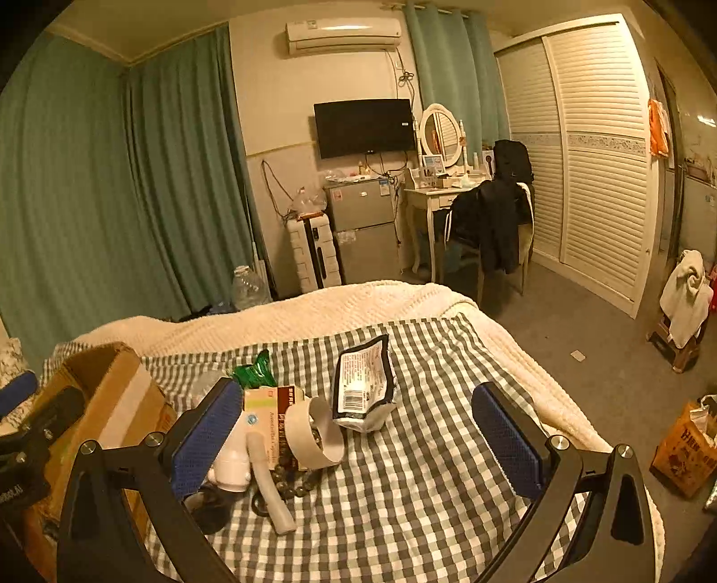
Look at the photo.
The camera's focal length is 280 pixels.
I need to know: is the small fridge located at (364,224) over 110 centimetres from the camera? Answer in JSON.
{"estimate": true}
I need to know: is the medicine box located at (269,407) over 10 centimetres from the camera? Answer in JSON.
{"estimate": true}
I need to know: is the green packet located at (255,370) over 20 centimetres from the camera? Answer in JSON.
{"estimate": true}
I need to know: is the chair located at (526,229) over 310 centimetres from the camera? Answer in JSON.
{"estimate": false}
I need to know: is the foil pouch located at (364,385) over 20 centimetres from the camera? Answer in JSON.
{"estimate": true}
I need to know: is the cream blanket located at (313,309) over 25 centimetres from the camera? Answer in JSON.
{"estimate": true}
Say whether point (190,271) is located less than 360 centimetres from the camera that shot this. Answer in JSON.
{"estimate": true}
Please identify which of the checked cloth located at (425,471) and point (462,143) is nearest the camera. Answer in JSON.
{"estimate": "checked cloth located at (425,471)"}
